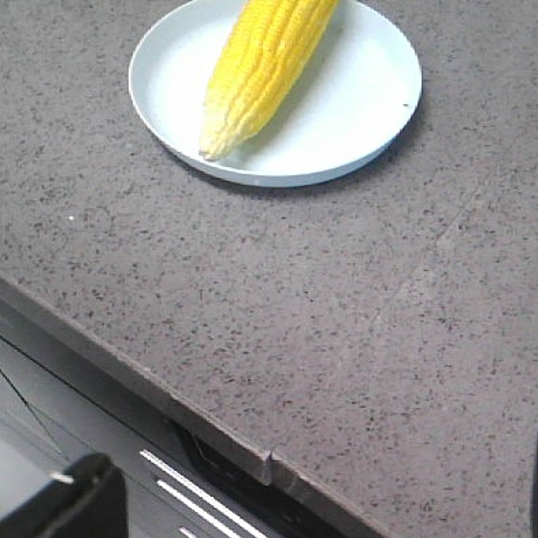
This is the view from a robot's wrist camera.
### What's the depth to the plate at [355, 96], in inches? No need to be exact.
about 17 inches

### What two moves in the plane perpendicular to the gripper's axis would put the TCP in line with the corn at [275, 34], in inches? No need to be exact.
left by 1 inch / up by 3 inches

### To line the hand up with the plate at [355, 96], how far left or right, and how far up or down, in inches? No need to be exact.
right by 1 inch / up by 2 inches

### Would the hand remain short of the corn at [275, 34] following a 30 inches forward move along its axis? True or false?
false

